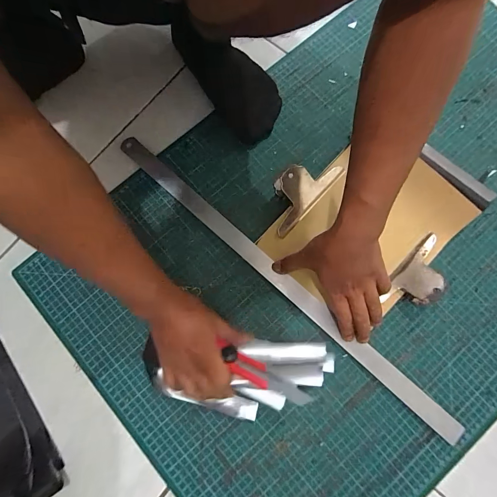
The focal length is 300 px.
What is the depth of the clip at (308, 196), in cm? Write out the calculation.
Endpoints: (340, 166), (278, 236)
Physical span ≈ 13.9 cm
Apparent span = √((340 − 278)² + (236 − 166)²) = 94 px
Distance = focal length × physical span ÷ apparent span = 300 × 13.9 ÷ 94 = 44.4 cm
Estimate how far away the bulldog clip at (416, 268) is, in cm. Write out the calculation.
Endpoints: (436, 238), (380, 301)
Physical span ≈ 11.8 cm
Apparent span = √((436 − 380)² + (301 − 238)²) = 84 px
Distance = focal length × physical span ÷ apparent span = 300 × 11.8 ÷ 84 = 42.1 cm
